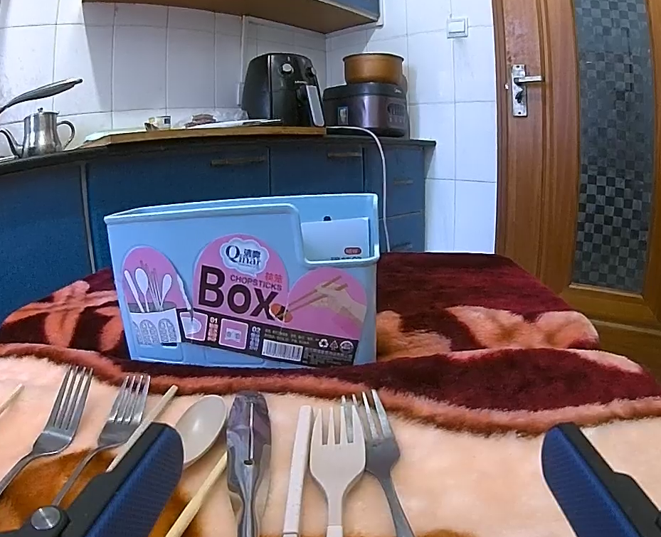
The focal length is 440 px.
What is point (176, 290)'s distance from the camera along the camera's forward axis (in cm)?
27.8

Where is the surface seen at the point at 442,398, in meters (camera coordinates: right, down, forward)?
(0.063, 0.073, 0.232)

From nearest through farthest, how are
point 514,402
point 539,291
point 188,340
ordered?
point 514,402 → point 188,340 → point 539,291

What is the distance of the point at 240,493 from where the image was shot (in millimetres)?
157

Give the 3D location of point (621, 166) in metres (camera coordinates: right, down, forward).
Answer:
(0.901, -0.339, 1.123)

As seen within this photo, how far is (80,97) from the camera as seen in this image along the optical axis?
1.091 metres

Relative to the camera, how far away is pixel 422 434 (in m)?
0.200

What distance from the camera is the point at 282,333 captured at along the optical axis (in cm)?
27.9

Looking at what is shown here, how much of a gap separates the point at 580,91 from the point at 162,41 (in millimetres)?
1368

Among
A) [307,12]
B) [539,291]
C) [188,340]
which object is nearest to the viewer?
[188,340]

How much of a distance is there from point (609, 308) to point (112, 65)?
1784 mm

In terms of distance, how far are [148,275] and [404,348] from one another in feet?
0.644

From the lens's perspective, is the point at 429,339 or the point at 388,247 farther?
the point at 388,247

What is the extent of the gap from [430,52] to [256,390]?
160.9 cm

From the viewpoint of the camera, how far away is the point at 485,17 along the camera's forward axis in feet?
4.357

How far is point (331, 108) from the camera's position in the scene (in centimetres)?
153.4

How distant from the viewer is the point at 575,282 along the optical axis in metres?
1.289

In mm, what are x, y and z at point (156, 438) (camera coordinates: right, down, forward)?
(-42, 40, 93)

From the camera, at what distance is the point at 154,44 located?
48.61 inches

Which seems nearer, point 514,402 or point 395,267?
point 514,402

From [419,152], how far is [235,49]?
80.0 centimetres

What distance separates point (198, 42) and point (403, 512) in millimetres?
1587

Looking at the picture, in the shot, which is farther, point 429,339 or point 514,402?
point 429,339
